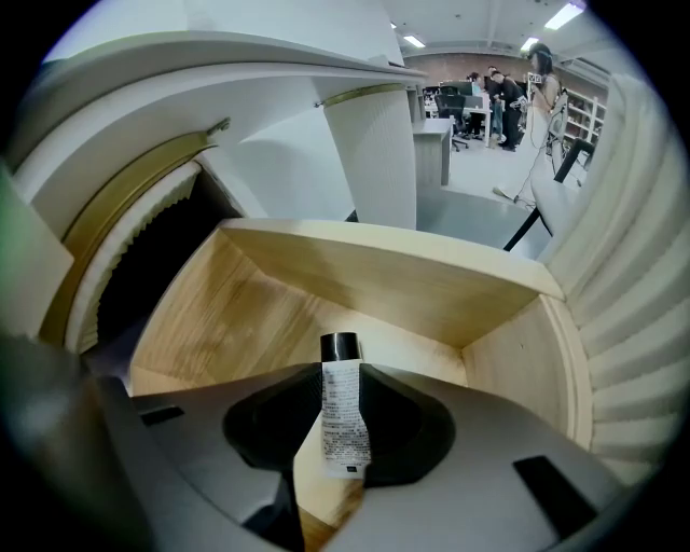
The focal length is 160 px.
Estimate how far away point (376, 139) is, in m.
0.405
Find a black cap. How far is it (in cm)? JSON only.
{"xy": [336, 345], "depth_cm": 11.8}
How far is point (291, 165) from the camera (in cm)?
61.1
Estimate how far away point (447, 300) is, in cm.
7.6
